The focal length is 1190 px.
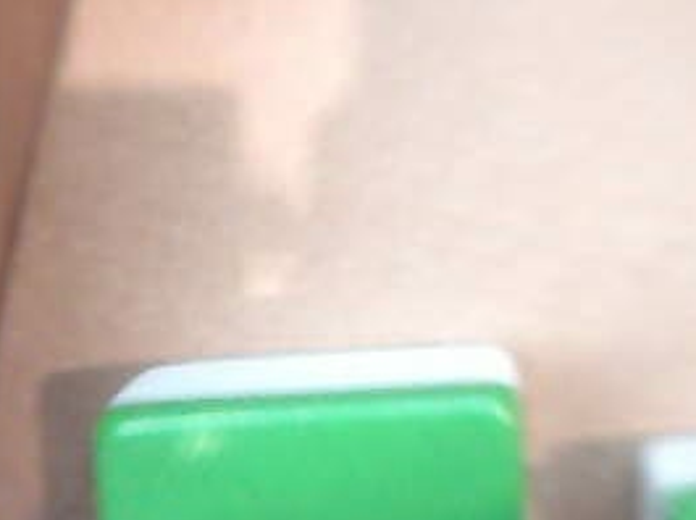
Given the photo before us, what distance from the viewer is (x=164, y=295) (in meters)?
0.142

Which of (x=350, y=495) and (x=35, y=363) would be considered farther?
(x=35, y=363)

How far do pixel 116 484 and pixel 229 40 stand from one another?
49 millimetres

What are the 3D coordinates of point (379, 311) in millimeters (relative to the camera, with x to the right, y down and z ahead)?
(4, 6, 140)

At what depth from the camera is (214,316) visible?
0.466ft

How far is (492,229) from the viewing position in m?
0.137

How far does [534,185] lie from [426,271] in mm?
16

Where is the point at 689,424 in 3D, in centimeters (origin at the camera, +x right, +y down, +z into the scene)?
(4.0, 1.9, 14.0)

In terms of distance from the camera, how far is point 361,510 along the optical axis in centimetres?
12.3

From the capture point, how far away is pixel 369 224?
0.452 feet

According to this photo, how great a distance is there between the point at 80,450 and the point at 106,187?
3.2 cm

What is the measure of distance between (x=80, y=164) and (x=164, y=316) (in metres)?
0.020

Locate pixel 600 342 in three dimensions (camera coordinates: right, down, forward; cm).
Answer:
(2.9, 1.0, 13.8)

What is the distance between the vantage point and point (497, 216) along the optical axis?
0.447 feet

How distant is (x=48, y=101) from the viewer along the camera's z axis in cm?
13.8

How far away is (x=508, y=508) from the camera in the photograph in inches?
4.79

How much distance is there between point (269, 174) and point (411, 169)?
16 millimetres

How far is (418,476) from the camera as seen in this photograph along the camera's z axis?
122 mm
